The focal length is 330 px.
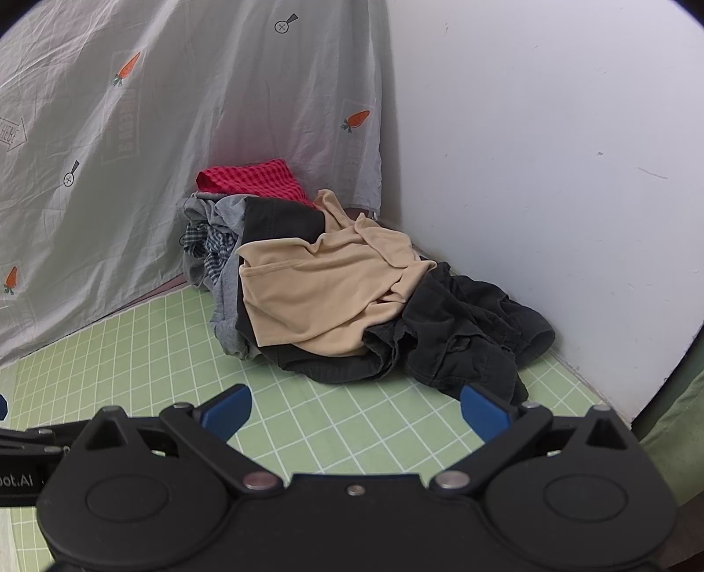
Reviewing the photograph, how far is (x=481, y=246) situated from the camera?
20.27 inches

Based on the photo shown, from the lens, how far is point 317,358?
0.421m

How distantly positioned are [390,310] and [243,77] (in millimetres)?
490

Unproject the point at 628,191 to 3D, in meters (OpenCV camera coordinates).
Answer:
(0.296, -0.126, 0.254)

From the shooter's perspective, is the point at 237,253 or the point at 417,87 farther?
the point at 417,87

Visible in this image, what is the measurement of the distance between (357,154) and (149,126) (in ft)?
1.447

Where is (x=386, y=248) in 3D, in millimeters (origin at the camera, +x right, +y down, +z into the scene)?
(42, -92, 527)

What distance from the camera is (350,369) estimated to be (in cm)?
40.8

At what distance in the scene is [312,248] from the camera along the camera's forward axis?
48.6cm

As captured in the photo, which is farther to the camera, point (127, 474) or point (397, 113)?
point (397, 113)

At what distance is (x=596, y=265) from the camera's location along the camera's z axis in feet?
1.078

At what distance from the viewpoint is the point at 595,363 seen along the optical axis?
36.4 centimetres

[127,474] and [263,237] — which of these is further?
[263,237]

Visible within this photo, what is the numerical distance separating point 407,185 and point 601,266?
42.4 cm

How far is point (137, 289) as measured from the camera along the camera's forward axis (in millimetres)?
579

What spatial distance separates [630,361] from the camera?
1.014ft

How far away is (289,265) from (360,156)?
374 millimetres
